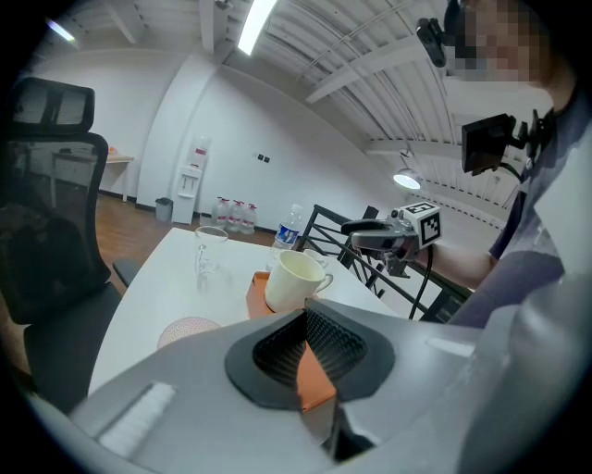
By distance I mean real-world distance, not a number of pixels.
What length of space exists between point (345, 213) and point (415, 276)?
282.5cm

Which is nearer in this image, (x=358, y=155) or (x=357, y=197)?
(x=358, y=155)

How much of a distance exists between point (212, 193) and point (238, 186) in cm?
47.3

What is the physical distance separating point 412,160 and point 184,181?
4.58 metres

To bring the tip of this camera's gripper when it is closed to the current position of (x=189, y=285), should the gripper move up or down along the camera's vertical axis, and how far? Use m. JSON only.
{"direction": "down", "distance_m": 0.060}

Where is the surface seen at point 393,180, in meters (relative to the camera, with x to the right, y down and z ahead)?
(2.996, -1.709, 3.851)

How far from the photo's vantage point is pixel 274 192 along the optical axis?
259.4cm

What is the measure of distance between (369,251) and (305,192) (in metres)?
2.71

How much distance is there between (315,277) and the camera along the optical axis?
24.2 centimetres

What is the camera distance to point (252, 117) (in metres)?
1.88

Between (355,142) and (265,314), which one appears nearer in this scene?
(265,314)

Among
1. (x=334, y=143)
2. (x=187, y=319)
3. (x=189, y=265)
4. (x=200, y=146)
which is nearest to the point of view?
(x=187, y=319)

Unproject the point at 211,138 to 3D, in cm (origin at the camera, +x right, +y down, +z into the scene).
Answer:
(-142.6, -154.0, 176.4)

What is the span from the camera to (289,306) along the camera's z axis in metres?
0.21

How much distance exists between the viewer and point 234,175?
2.19m

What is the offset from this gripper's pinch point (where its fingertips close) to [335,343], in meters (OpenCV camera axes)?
(0.013, 0.013, -0.039)

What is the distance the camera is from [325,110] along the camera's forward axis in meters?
2.25

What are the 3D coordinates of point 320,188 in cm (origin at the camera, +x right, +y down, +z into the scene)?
(44.3, -100.1, 295.4)

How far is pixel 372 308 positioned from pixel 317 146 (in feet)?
9.61

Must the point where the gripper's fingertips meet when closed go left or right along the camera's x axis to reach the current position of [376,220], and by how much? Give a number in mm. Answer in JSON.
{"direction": "right", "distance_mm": 163}

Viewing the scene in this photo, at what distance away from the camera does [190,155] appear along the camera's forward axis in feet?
4.82

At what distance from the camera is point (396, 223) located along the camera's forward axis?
262 mm

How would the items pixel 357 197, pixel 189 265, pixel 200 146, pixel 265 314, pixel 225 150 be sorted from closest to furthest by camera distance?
pixel 265 314, pixel 189 265, pixel 200 146, pixel 225 150, pixel 357 197

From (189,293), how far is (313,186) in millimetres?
2913

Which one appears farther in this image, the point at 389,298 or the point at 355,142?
the point at 389,298

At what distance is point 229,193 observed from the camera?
227.3 centimetres

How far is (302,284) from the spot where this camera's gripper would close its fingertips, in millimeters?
85
